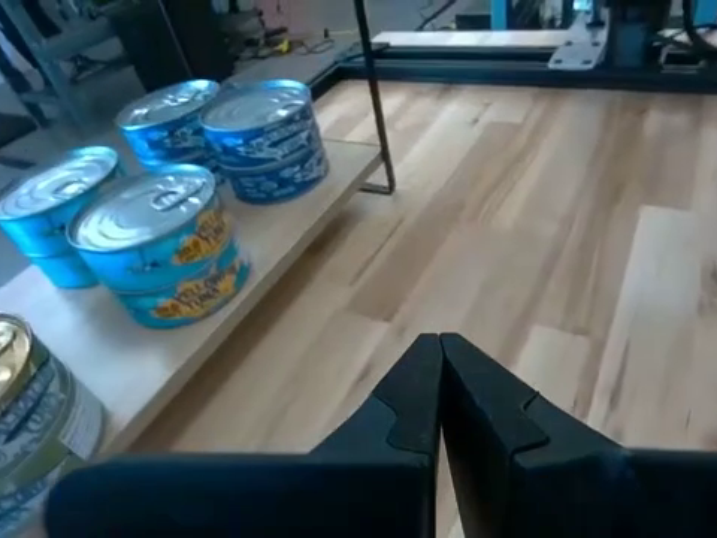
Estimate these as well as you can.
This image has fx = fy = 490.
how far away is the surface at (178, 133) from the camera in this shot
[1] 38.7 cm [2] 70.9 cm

1

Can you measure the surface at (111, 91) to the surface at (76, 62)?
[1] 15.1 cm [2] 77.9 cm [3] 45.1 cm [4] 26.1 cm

4

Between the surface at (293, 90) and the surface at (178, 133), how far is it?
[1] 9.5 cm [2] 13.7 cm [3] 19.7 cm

1

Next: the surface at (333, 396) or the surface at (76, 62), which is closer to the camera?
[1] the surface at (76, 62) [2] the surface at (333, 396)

2

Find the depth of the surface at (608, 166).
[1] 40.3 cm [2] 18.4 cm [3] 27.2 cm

1

